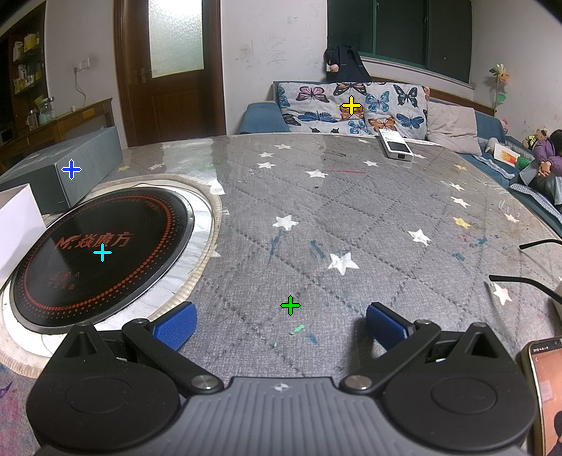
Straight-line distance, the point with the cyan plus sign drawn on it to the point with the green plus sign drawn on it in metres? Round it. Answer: The real-world distance between the point with the cyan plus sign drawn on it and the point with the green plus sign drawn on it is approximately 0.19 meters.
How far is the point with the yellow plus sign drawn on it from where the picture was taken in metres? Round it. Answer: The camera sees the point with the yellow plus sign drawn on it at a depth of 1.56 meters.
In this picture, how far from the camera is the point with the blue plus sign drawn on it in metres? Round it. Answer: The point with the blue plus sign drawn on it is at a depth of 0.27 meters.
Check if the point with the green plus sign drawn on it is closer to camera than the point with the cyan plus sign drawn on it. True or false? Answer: true
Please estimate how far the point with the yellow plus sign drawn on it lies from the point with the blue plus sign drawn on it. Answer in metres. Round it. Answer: The real-world distance between the point with the yellow plus sign drawn on it and the point with the blue plus sign drawn on it is approximately 1.72 meters.
